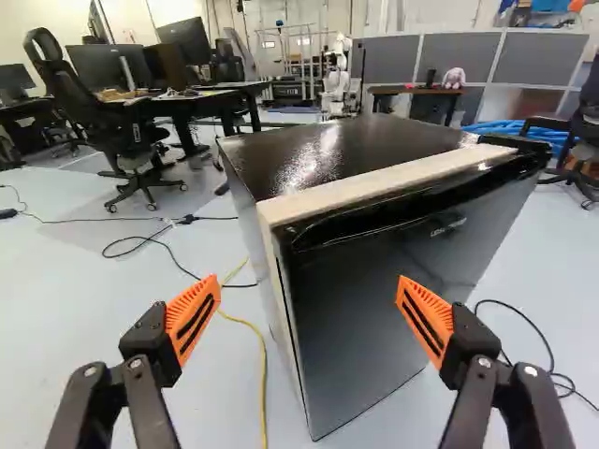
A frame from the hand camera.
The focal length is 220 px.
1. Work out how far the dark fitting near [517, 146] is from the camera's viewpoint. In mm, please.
about 358 mm
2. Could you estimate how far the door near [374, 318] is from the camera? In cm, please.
about 37 cm
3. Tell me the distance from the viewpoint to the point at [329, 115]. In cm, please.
about 289 cm
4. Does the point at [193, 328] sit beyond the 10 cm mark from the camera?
yes
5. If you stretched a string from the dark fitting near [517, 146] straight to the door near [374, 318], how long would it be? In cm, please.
about 37 cm
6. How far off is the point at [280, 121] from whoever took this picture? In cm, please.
about 484 cm
